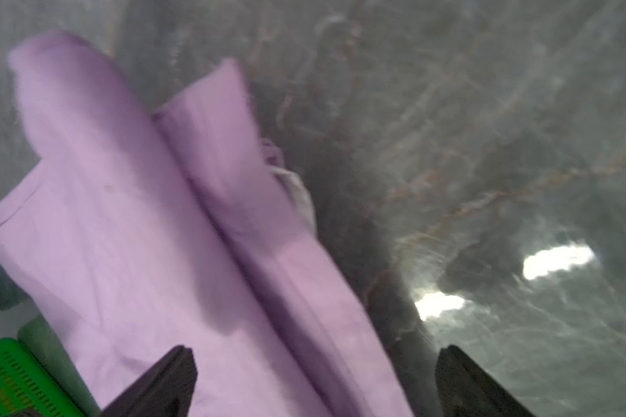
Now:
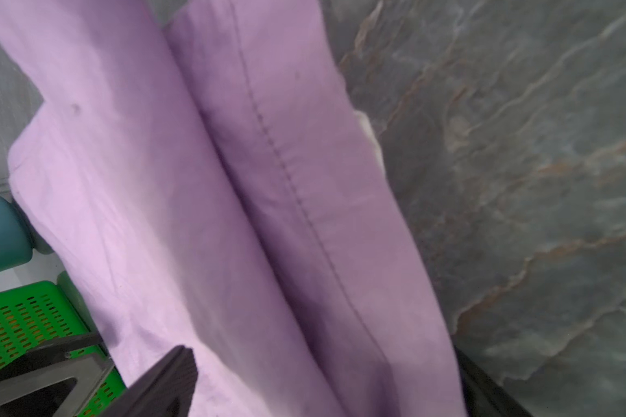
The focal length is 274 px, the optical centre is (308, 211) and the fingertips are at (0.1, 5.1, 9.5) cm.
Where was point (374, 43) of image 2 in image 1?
[288, 120]
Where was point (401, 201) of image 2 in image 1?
[319, 220]
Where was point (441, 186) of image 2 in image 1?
[341, 208]
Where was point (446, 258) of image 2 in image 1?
[352, 255]
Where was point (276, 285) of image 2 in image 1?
[247, 287]
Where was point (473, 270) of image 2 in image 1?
[369, 261]
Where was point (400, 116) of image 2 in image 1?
[311, 165]
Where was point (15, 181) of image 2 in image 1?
out of view
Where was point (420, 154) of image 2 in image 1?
[326, 188]
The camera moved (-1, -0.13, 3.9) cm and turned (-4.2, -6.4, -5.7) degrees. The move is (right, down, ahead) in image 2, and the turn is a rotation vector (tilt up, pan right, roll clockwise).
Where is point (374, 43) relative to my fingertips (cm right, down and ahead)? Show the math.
In image 1: (288, 120)
Lens distortion: small
Without the rotation = (288, 120) rotated by (4.2, 6.4, 5.7) degrees = (329, 97)
Parallax in y = 97 - 43 = 54 px
Pixels from centre = 97 - 211 = -114 px
Depth = (focal length * move down - pixels from centre * move ahead) / parallax = (274 * (-0.13) - (-114) * 3.9) / 54 = (-35.62 - (-444.6)) / 54 = 408.98 / 54 = 7.6 cm
Right of the camera ≈ 1.8 cm
Down from the camera ≈ -4.3 cm
From the fingertips = (right, down, depth) - fingertips = (1.8, -4.3, 7.6) - (0.1, 5.1, 9.5) = (1.7, -9.4, -1.9) cm
If I closed now, would that point be between the fingertips? no
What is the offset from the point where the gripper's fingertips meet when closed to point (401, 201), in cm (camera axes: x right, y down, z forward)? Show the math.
In image 1: (319, 220)
Lens distortion: small
Without the rotation = (319, 220) rotated by (4.2, 6.4, 5.7) degrees = (350, 203)
Parallax in x = 350 - 401 = -51 px
Pixels from centre = 350 - 308 = 42 px
Depth = (focal length * move right - pixels from centre * move ahead) / parallax = (274 * (-1) - 42 * 3.9) / (-51) = (-274 - 163.8) / (-51) = -437.8 / (-51) = 8.6 cm
Right of the camera = (x - centre x) * depth / focal length = (401 - 308) * 8.6 / 274 = 2.9 cm
Down from the camera = (y - centre y) * depth / focal length = (201 - 211) * 8.6 / 274 = -0.3 cm
From the fingertips = (right, down, depth) - fingertips = (2.9, -0.3, 8.6) - (0.1, 5.1, 9.5) = (2.8, -5.4, -0.9) cm
If I closed now, would that point be between the fingertips? no
